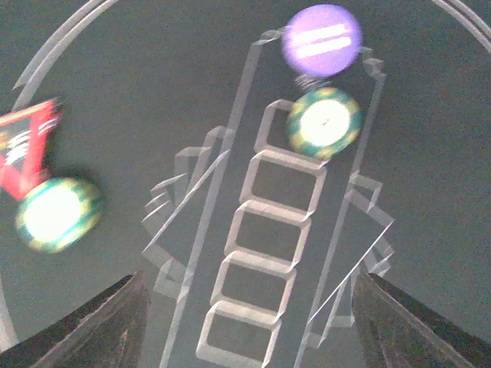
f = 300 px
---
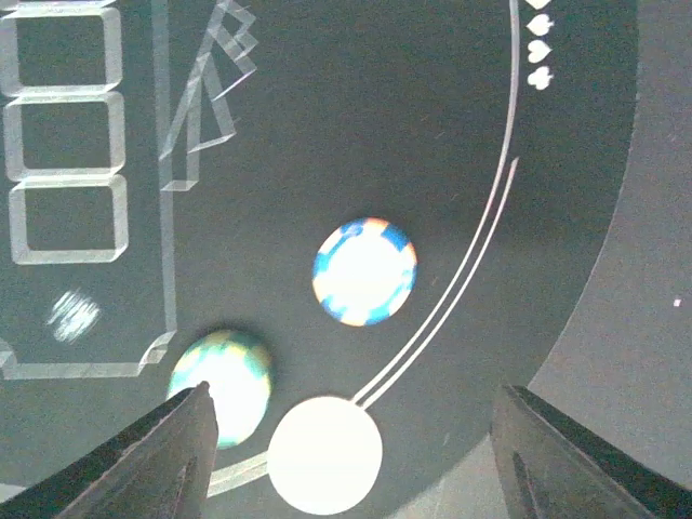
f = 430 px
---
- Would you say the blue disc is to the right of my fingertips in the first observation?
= Yes
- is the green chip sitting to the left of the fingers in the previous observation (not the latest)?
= No
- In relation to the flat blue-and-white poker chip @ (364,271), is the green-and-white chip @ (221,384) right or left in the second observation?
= left
